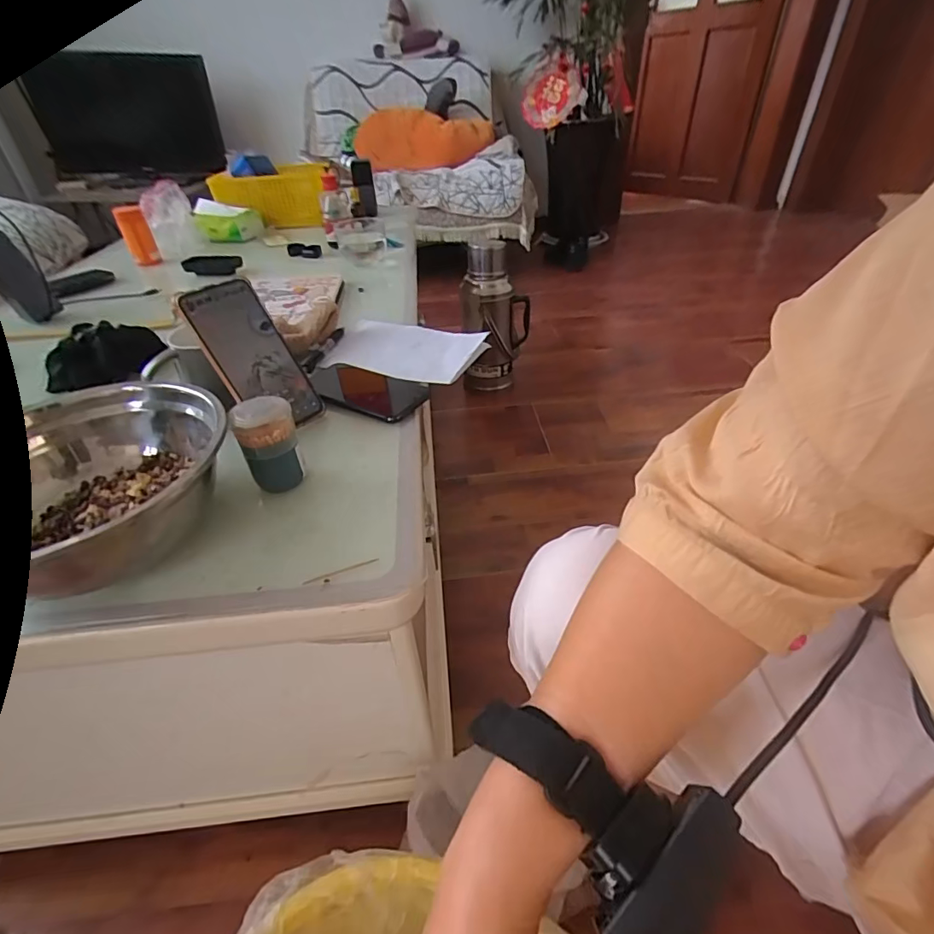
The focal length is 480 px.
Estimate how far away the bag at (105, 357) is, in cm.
60.9
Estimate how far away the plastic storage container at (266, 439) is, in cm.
42.1
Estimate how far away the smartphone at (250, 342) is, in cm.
48.7
